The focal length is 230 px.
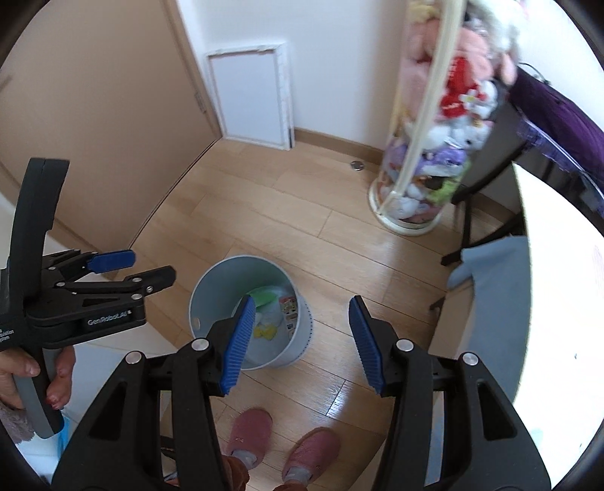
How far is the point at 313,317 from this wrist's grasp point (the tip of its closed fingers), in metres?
0.546

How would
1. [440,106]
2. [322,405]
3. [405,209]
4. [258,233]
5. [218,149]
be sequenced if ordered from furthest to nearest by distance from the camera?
[218,149] → [258,233] → [405,209] → [322,405] → [440,106]

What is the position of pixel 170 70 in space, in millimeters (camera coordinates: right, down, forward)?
(-511, -673, 606)

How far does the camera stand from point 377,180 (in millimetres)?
770

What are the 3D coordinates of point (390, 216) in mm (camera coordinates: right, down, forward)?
(291, -87, 718)

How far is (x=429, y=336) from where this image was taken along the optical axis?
0.577m

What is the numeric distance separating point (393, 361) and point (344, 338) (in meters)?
0.589

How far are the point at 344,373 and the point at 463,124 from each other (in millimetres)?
693

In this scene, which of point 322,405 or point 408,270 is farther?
point 408,270

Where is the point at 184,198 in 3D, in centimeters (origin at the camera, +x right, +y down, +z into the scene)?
(-50.1, -18.8, 89.4)

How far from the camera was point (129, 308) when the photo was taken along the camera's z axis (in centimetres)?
10.4

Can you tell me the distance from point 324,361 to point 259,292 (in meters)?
0.274

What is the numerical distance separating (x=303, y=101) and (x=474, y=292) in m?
0.848

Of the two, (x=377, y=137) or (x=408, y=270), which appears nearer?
(x=408, y=270)

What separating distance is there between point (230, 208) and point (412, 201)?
63.7 cm

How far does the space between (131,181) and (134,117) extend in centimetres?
25.3

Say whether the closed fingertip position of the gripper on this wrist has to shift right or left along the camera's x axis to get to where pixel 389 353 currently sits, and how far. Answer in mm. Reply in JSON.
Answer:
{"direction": "right", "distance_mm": 32}

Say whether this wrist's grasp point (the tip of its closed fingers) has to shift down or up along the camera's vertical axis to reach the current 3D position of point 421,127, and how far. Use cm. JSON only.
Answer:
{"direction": "up", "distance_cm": 28.6}

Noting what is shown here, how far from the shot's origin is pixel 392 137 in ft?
1.933

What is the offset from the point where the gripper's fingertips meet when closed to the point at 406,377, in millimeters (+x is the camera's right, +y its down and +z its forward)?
(32, 7, -69)

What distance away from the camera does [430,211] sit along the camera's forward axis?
649 mm

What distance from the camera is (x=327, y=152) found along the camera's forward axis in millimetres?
938

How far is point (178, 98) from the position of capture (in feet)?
2.374

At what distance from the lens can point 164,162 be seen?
825mm

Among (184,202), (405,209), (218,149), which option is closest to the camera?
(405,209)

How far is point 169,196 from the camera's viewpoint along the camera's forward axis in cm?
91.2
